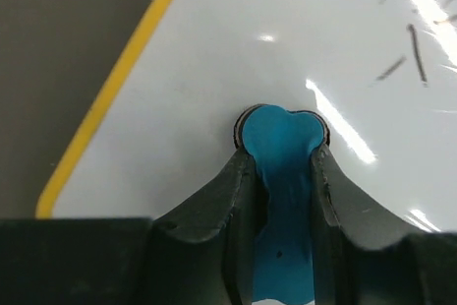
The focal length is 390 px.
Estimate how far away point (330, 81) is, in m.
0.153
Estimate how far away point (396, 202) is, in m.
0.149
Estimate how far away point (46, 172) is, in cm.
18.4
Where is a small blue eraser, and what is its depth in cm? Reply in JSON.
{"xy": [278, 131], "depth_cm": 13.4}
